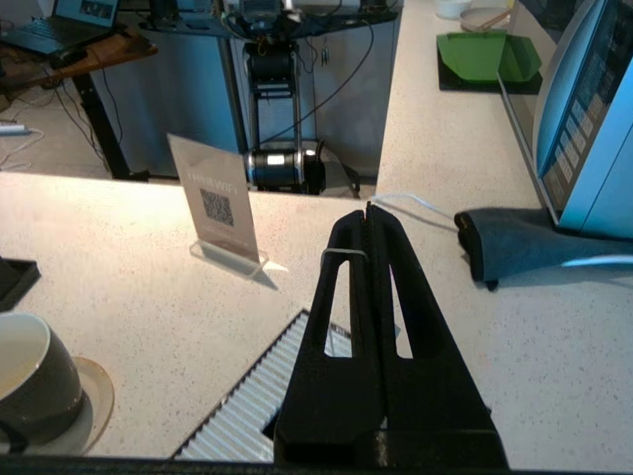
Prompt: Depth estimate for pixel (124, 59), please. Tell me briefly.
Response: The depth is 1181 millimetres.

Prompt: How far from pixel (211, 268) is pixel (246, 48)? Tell me briefly.
Response: The distance is about 934 millimetres.

Prompt: Is the camera closer to pixel (211, 268) than to pixel (246, 48)?
Response: Yes.

Prompt: What's the range from the camera to pixel (140, 264)? Tell me briefly.
Response: Looks like 543 millimetres.

